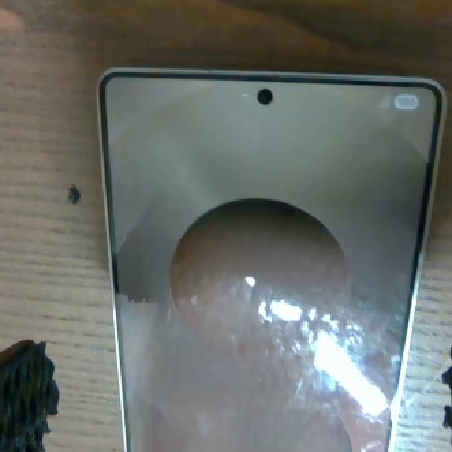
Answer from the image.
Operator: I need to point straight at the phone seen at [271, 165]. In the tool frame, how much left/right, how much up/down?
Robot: 0.3 centimeters to the right and 3.6 centimeters up
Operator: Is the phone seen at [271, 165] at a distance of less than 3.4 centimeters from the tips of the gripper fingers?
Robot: no
